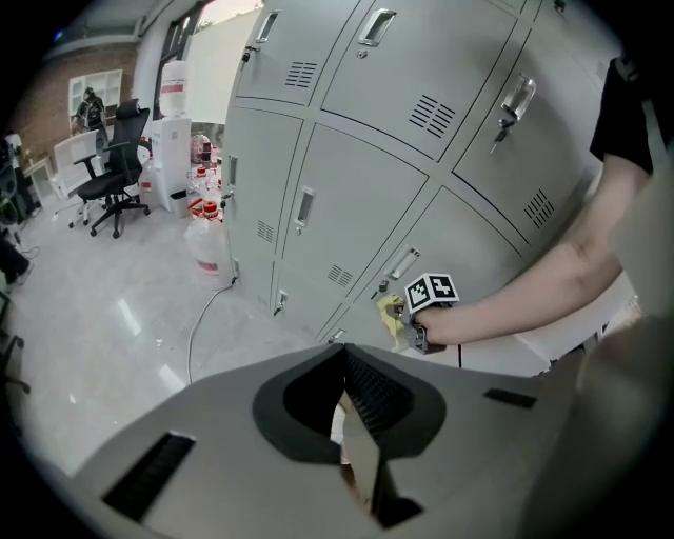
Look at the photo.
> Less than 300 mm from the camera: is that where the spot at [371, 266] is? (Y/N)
N
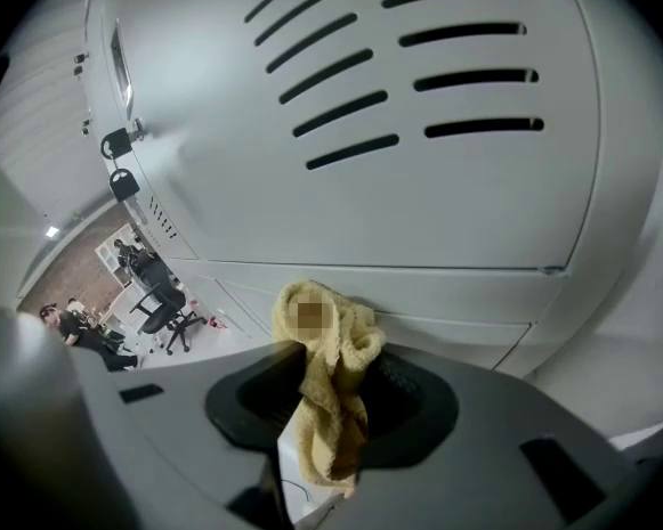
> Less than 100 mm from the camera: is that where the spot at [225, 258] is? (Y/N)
N
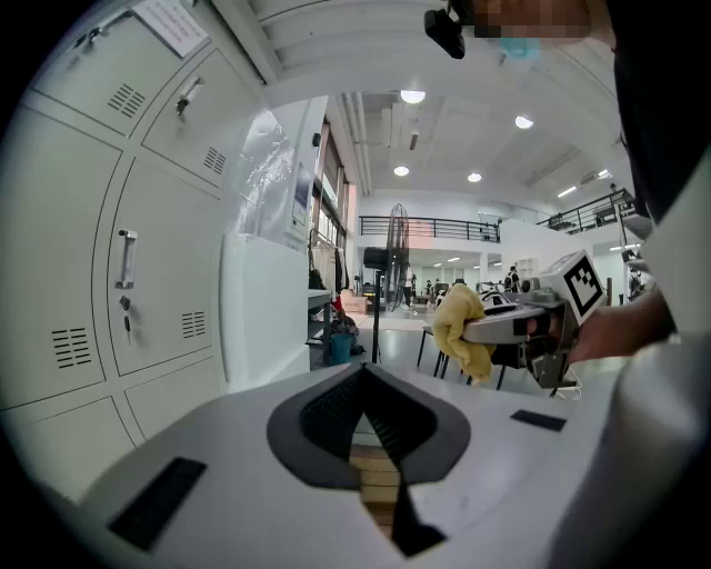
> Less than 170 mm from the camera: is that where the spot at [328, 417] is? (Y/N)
Y
